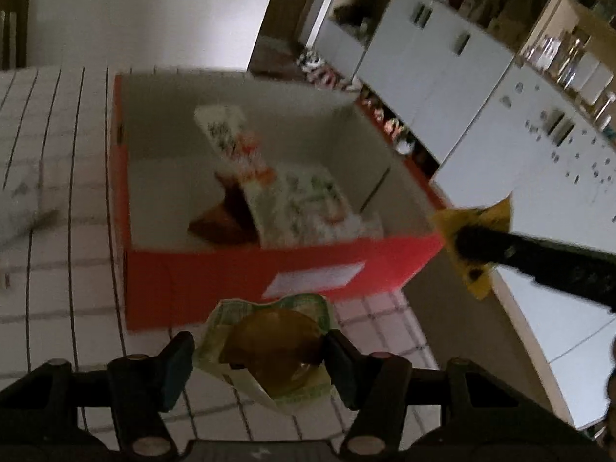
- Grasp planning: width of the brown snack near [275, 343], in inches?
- Close to 1.3 inches.
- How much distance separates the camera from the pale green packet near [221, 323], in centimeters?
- That's 14.7 centimeters.
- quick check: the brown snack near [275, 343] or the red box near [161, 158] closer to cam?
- The brown snack is closer.
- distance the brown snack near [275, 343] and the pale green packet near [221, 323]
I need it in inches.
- roughly 1.0 inches
